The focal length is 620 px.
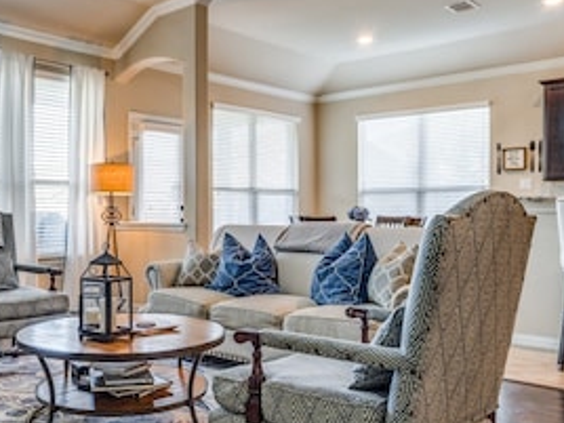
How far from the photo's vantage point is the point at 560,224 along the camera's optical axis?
442 cm

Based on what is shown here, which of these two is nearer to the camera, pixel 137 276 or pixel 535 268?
pixel 535 268

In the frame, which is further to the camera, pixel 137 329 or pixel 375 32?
pixel 375 32

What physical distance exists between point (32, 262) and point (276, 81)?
4045mm

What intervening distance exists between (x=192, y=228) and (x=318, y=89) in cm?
397

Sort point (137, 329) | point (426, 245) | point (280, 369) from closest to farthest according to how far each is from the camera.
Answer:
point (426, 245), point (280, 369), point (137, 329)

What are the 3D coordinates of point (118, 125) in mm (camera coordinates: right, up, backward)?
(-1715, 897, -6265)

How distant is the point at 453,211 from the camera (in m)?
1.81

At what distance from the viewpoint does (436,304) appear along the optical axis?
1.74 meters

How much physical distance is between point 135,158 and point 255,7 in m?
1.96

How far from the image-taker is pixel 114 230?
19.6ft

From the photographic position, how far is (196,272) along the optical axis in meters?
4.55

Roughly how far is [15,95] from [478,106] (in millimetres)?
5099

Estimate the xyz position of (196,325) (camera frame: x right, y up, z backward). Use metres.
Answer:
(-0.46, -0.59, -3.19)

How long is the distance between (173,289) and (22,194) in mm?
1861

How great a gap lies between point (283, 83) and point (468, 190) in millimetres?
2641

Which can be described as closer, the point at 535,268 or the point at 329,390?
the point at 329,390

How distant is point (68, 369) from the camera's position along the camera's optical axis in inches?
119

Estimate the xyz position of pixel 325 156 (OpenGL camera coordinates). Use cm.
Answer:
(55, 76, -879)

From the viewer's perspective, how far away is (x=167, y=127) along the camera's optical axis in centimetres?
680

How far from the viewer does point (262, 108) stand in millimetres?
8009

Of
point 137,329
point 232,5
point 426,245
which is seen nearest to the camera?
point 426,245

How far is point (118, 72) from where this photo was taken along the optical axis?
618 centimetres
